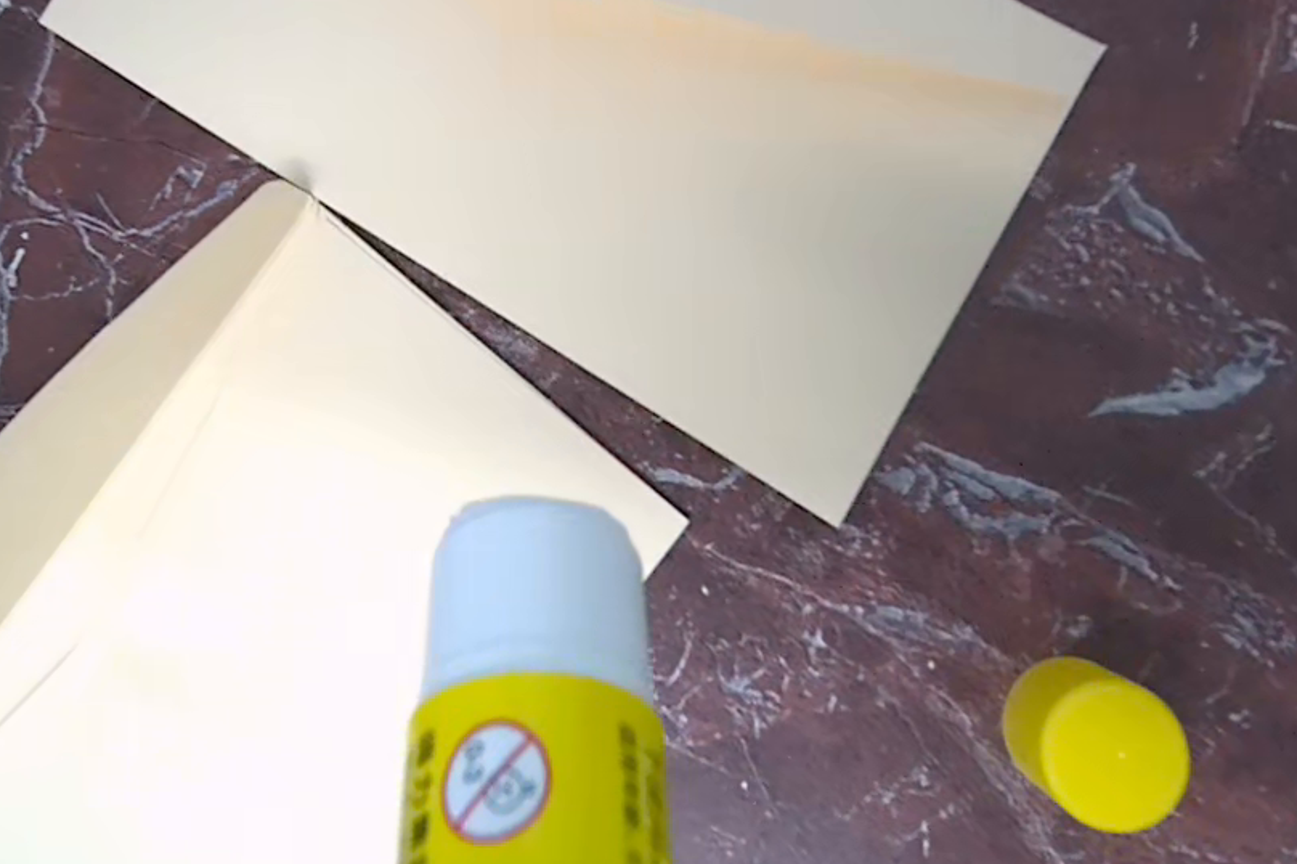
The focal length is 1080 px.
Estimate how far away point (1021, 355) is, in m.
0.227
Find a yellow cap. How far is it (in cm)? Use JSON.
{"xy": [1095, 749], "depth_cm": 19.5}
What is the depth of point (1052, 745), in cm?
19.7
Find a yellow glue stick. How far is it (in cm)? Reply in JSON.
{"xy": [536, 755], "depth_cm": 9.1}
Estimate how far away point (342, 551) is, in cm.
24.5
